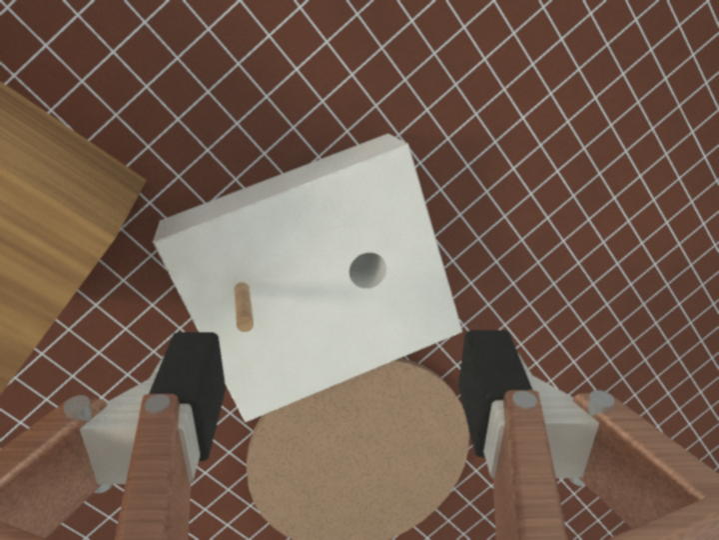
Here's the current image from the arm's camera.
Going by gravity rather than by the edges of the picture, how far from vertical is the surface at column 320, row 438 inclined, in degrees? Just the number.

90

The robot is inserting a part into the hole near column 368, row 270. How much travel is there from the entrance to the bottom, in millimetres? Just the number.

19

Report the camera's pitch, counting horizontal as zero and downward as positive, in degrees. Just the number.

66

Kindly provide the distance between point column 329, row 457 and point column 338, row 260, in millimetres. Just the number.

98

